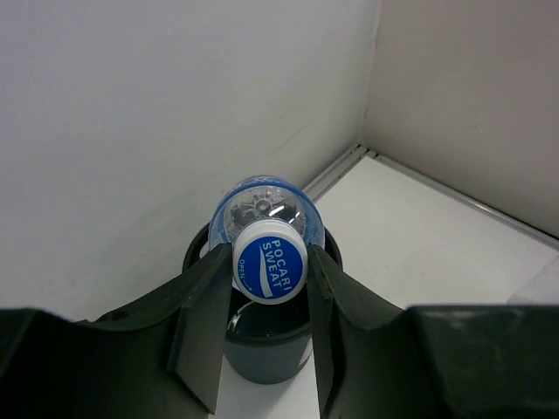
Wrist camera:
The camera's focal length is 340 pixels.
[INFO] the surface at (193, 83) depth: 18.4 inches
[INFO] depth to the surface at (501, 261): 27.6 inches
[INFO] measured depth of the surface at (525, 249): 28.4 inches
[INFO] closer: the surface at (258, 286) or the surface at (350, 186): The surface at (258, 286)
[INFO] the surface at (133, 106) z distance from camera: 16.4 inches
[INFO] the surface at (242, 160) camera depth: 25.1 inches
